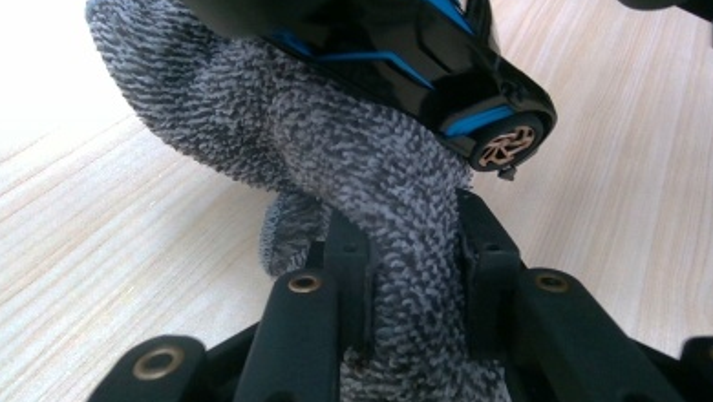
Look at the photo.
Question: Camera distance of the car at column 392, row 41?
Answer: 7.8 cm.

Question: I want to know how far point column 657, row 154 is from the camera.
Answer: 23.2 cm.

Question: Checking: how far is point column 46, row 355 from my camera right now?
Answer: 13.8 cm.

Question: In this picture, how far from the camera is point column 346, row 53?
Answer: 7.9 cm.

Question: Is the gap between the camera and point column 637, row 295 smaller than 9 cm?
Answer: No.

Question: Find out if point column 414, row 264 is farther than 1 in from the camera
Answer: Yes.

